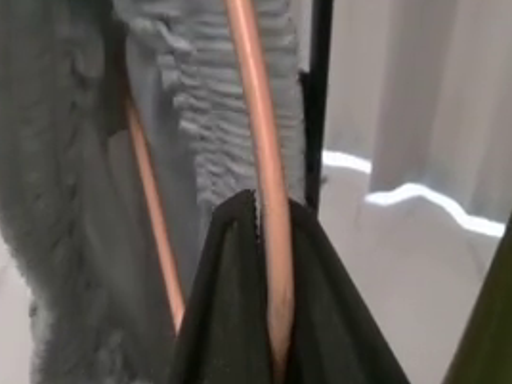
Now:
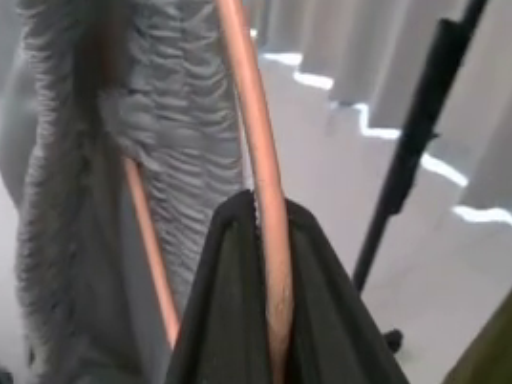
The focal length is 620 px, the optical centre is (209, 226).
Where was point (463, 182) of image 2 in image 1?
[367, 168]
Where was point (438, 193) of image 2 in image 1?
[349, 185]
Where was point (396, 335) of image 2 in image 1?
hidden
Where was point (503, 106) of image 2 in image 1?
[380, 87]
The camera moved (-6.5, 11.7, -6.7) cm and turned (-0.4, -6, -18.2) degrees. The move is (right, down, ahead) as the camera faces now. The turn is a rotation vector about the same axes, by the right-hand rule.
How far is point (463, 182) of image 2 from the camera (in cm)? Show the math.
Match in image 1: (367, 168)
Lens distortion: small
Corrected for the turn = (367, 168) rotated by (0.4, 6, 18.2) degrees = (449, 226)
Disparity in y = 226 - 182 = 44 px
Pixels from centre = 226 - 226 = 0 px
Depth = (focal length × move down - pixels from centre × move ahead) / disparity = (620 × 11.7 - 0 × (-6.7)) / 44 = (7254 - 0) / 44 = 7254 / 44 = 164.9 cm
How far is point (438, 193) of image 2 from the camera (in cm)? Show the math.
Match in image 1: (349, 185)
Lens distortion: small
Corrected for the turn = (349, 185) rotated by (0.4, 6, 18.2) degrees = (425, 237)
Disparity in y = 237 - 193 = 44 px
Pixels from centre = 237 - 226 = 11 px
Depth = (focal length × move down - pixels from centre × move ahead) / disparity = (620 × 11.7 - 11 × (-6.7)) / 44 = (7254 - (-73.7)) / 44 = 7327.7 / 44 = 166.5 cm
